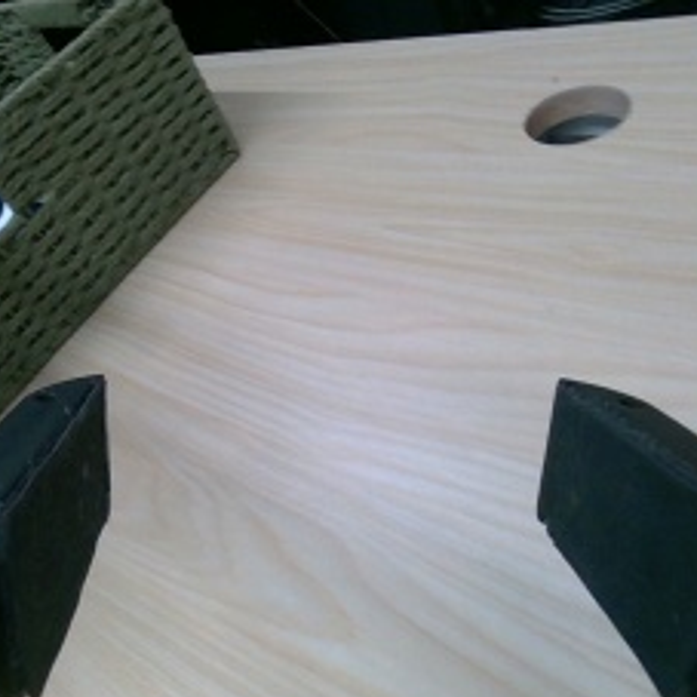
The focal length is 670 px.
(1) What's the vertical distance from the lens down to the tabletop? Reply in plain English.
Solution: It's 22.0 centimetres up.
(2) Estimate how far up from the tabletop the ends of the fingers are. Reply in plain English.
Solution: The tips are 13.5 centimetres up.
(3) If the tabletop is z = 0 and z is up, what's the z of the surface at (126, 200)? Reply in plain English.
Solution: Its height is 3.7 centimetres.
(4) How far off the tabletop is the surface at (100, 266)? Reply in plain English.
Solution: It's 2.0 centimetres up.
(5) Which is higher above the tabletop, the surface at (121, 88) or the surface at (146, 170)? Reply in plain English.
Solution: The surface at (121, 88) is higher.
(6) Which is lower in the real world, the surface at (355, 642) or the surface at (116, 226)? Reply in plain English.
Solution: The surface at (355, 642) is lower.
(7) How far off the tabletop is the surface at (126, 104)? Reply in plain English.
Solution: Its height is 7.8 centimetres.
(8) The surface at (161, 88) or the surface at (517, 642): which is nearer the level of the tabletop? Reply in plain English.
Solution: It's the surface at (517, 642).
